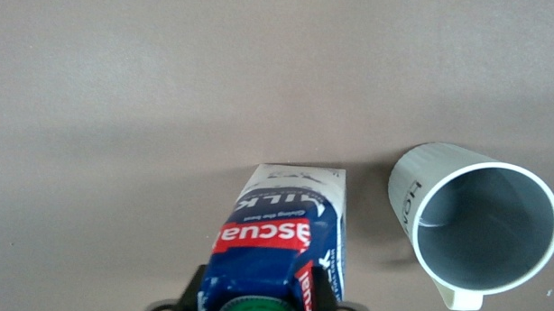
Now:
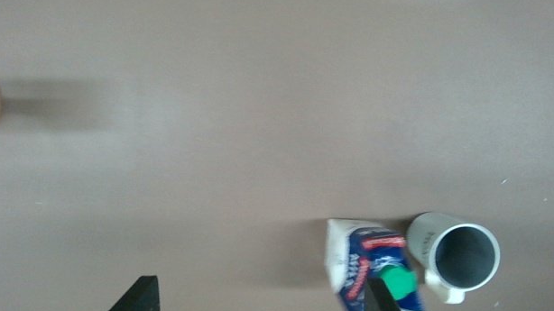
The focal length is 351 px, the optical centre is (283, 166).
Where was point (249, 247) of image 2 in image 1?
[140, 215]
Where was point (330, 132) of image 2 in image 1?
[244, 14]
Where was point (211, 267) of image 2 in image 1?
[92, 245]
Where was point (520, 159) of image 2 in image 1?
out of view
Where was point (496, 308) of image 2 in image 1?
[549, 300]
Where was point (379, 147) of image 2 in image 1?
[332, 32]
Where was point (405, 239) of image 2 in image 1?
[388, 192]
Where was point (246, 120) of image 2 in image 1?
[103, 7]
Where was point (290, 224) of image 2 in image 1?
[196, 176]
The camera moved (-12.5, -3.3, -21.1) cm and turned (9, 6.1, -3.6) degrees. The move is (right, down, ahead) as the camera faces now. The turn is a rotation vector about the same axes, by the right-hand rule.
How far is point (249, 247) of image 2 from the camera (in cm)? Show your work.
In image 1: (140, 215)
Lens distortion: small
Without the rotation = (140, 215) rotated by (-9, -6.1, 3.6) degrees = (83, 266)
Shift in x = 83 - 249 = -166 px
Pixels from centre = 83 - 283 = -200 px
Depth = (focal length * move right - pixels from centre * move ahead) / shift = (351 * (-12.5) - (-200) * (-21.1)) / (-166) = (-4387.5 - 4220) / (-166) = -8607.5 / (-166) = 51.9 cm
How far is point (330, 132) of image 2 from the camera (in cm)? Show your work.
In image 1: (244, 14)
Lens distortion: small
Without the rotation = (244, 14) rotated by (-9, -6.1, 3.6) degrees = (216, 71)
Shift in x = 216 - 330 = -114 px
Pixels from centre = 216 - 283 = -67 px
Depth = (focal length * move right - pixels from centre * move ahead) / shift = (351 * (-12.5) - (-67) * (-21.1)) / (-114) = (-4387.5 - 1413.7) / (-114) = -5801.2 / (-114) = 50.9 cm
